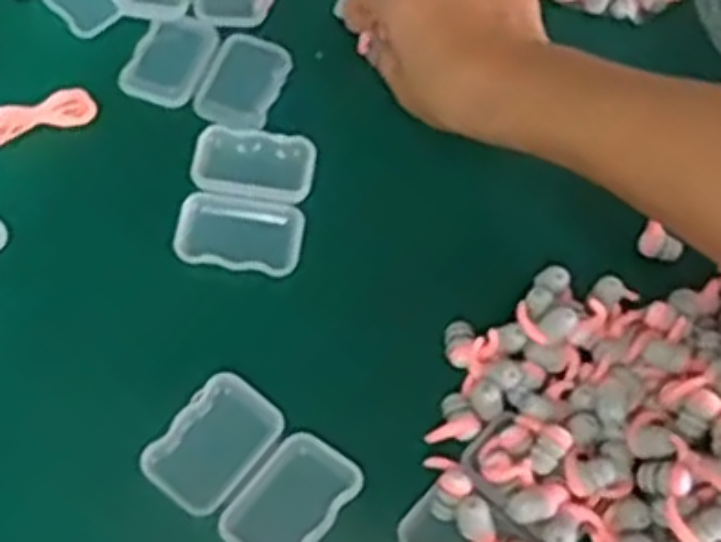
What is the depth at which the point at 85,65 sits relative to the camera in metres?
0.549

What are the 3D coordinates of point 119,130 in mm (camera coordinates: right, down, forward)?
(-118, -69, 532)

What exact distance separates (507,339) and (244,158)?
0.507ft

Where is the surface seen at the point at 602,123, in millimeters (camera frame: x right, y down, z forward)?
(94, -57, 433)

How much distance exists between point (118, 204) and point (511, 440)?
210mm

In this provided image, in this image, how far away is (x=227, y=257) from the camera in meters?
0.499

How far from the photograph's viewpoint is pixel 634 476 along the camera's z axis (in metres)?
0.449

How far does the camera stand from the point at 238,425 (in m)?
0.457

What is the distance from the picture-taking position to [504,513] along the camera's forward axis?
44.2cm

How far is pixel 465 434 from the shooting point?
0.463 meters

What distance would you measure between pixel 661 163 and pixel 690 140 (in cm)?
1.4

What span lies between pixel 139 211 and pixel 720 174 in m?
0.260

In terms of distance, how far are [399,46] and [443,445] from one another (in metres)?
0.179

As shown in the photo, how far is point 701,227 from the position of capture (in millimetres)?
405

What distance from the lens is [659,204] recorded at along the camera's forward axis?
0.423 meters

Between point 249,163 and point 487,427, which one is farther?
point 249,163

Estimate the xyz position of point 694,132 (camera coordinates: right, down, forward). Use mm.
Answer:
(119, -49, 401)

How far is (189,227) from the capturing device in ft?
1.640

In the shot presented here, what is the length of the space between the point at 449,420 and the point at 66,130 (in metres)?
0.230

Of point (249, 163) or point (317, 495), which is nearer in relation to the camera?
point (317, 495)

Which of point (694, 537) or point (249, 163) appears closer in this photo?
point (694, 537)
